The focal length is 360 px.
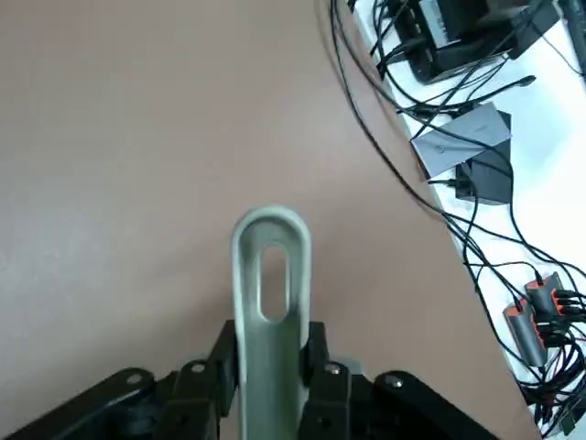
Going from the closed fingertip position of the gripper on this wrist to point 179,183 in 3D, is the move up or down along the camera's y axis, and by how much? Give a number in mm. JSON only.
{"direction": "up", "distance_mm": 97}

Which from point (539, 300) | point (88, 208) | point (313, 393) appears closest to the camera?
point (313, 393)

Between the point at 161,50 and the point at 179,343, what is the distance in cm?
32.9

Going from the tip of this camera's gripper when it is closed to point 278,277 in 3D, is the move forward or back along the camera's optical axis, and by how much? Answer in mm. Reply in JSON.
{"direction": "forward", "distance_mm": 275}

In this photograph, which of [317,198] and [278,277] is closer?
[278,277]

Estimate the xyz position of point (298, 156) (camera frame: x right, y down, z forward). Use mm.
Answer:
(4, -88, 456)

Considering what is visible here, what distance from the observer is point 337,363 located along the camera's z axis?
0.365 feet

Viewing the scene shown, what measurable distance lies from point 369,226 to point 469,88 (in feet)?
1.018

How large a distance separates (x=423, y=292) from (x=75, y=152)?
0.471 meters

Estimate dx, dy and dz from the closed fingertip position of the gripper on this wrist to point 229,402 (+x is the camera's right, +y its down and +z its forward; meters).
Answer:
(-0.015, 0.012, -0.031)

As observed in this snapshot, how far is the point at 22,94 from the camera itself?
349 millimetres

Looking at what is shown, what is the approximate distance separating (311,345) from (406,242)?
1.347 feet

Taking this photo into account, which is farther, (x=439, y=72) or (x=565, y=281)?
(x=565, y=281)

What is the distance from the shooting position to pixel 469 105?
565 mm

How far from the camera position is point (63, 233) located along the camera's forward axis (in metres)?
0.352

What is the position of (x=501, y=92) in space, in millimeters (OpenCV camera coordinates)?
(360, -232, 614)

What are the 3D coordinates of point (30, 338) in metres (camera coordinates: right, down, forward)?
(-0.250, 0.108, 0.334)

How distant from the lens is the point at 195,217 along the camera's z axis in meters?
0.401

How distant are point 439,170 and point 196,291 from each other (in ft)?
1.233

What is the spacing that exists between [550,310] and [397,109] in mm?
402

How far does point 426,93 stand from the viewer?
1.811ft

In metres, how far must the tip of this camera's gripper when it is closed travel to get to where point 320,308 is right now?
0.302

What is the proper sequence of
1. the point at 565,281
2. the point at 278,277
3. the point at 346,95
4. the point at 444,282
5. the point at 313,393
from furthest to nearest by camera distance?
the point at 565,281
the point at 444,282
the point at 346,95
the point at 278,277
the point at 313,393

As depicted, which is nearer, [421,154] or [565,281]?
[421,154]

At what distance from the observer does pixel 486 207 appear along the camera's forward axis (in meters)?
0.577

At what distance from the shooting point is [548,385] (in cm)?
54.8

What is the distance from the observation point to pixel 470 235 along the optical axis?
55.8 cm
